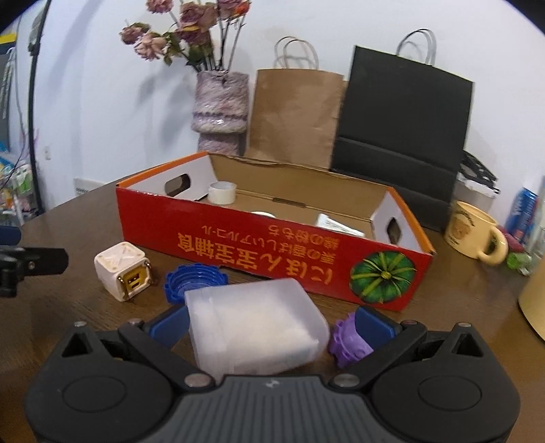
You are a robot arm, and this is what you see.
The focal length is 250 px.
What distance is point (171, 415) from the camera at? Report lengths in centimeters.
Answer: 4.1 centimeters
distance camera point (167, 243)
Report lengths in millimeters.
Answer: 253 millimeters
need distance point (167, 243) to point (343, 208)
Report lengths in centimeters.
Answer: 29.2 centimeters
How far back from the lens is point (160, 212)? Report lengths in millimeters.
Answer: 234 millimeters
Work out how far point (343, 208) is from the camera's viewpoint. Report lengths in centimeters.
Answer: 41.9 centimeters
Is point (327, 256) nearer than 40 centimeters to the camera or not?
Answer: yes
